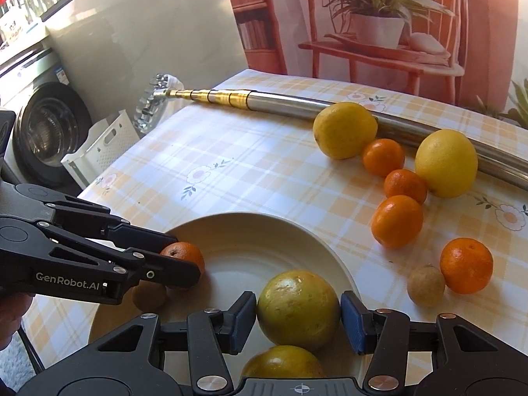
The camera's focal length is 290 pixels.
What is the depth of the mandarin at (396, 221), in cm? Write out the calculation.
Physical span ~ 3.4 cm
Edge pixels: (378, 207), (416, 236)
Span in the image = sqrt((416 - 378)**2 + (236 - 207)**2) = 48 px
Distance = focal length * physical span / span in the image = 290 * 3.4 / 48 = 20.5 cm
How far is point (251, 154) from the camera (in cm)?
32.1
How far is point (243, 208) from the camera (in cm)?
26.6
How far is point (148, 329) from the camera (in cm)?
7.6
